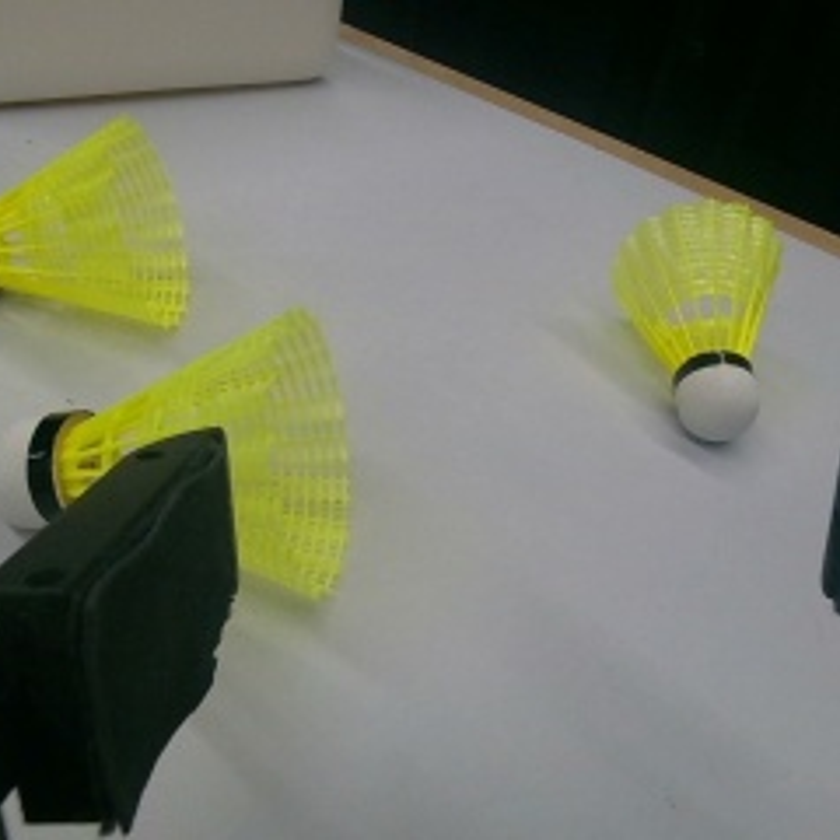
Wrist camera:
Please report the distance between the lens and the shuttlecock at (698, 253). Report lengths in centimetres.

26.6 centimetres or so.

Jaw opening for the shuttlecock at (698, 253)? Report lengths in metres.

I'd estimate 0.050 metres.

